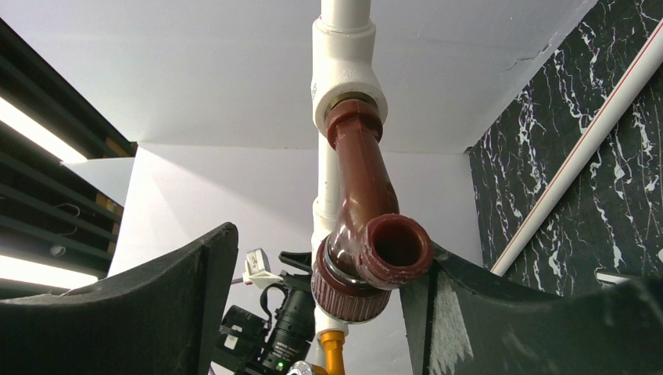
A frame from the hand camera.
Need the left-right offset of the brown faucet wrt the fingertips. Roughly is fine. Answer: Right 20 mm
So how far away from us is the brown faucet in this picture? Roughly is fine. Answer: ~99 mm
